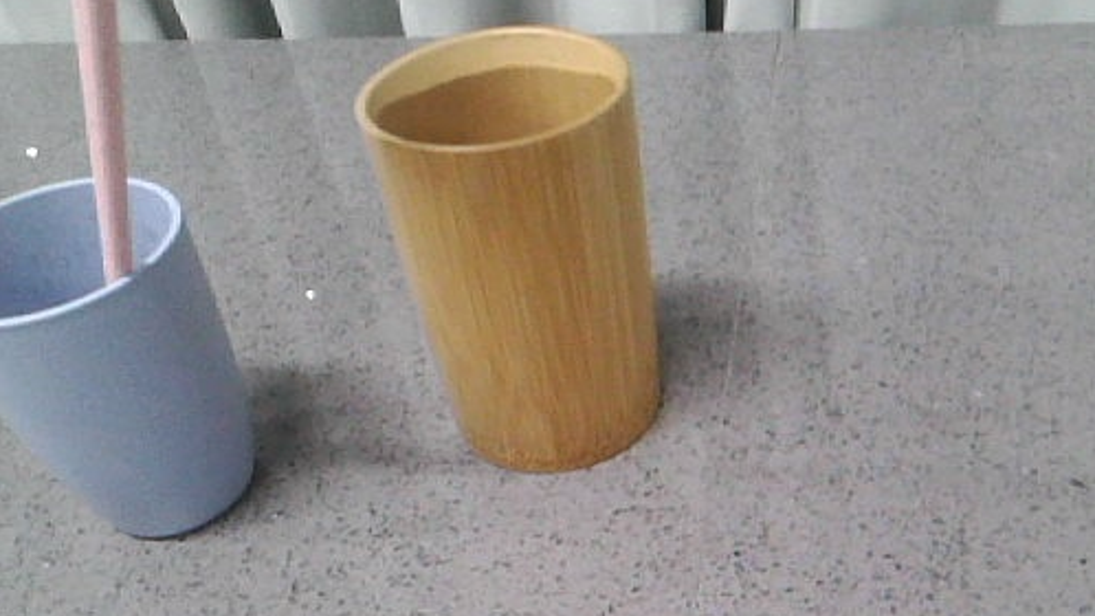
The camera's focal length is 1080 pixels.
Cropping in from just one edge, from which edge, top or bottom, would the tall tan bamboo cylinder located at x=511, y=260 survive longer than the matte pale blue tapered cup? Answer: bottom
If the hand sits mid-frame, which side of it, left or right, has more room to spare because of the matte pale blue tapered cup? Answer: right
If a tracker's offset is estimated x minus true x (rightward positive), and it put the estimate on the tall tan bamboo cylinder located at x=511, y=260 when the truth was the matte pale blue tapered cup, is the offset negative or positive? Answer: positive
If this photo were rotated 180 degrees, which would then sit nearer the top edge, the tall tan bamboo cylinder located at x=511, y=260 or the matte pale blue tapered cup? Answer: the matte pale blue tapered cup
